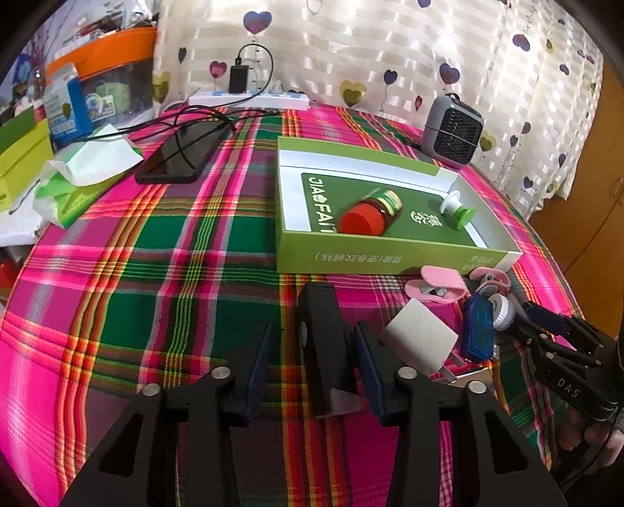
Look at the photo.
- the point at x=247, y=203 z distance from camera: 19.0 cm
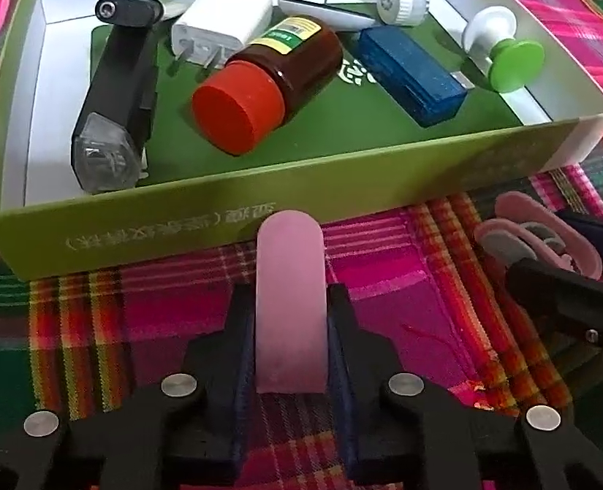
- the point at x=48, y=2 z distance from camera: 16.8 cm
